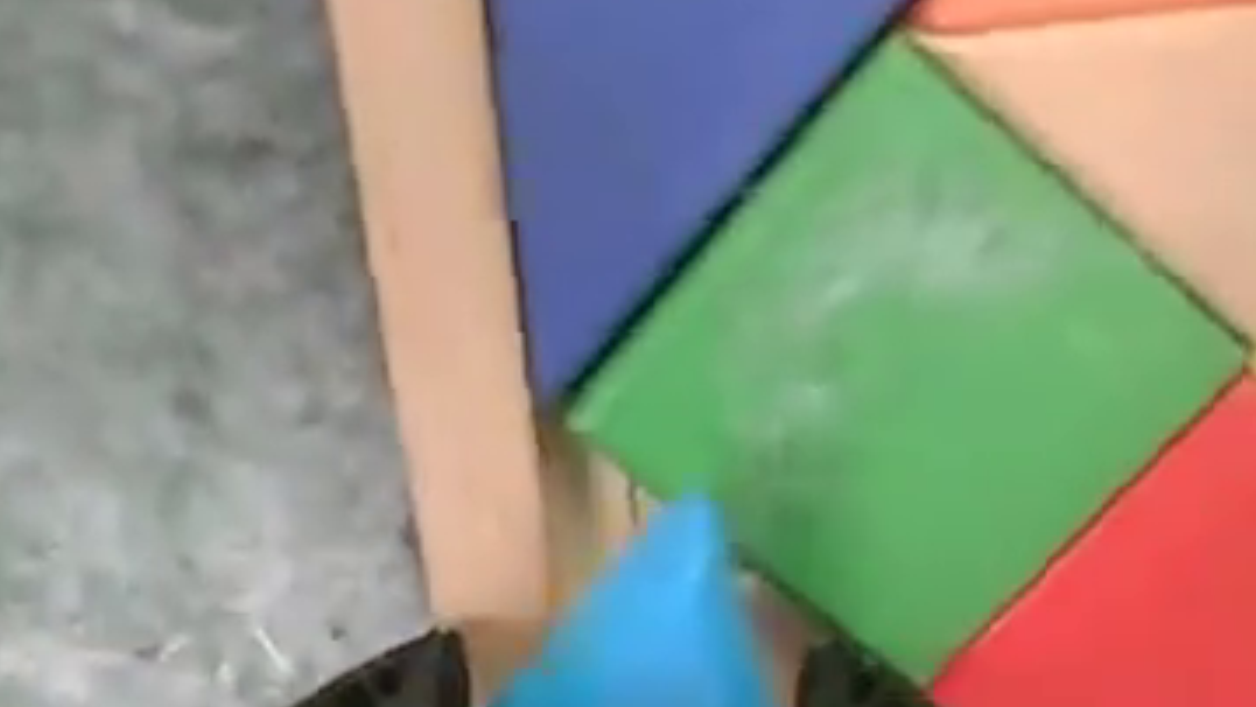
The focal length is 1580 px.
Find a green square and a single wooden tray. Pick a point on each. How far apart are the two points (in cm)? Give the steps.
Green square: at (914, 355), depth: about 11.8 cm
Single wooden tray: at (397, 131), depth: about 11.2 cm
Difference across the image: about 4.1 cm
Depth difference = 11.8 - 11.2 = 0.6 cm
Straight-line distance = sqrt(difference across the image^2 + depth difference^2) = sqrt(4.1^2 + 0.6^2) = 4.1 cm
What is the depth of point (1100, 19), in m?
0.110
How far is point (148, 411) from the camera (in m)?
0.125
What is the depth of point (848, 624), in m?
0.126
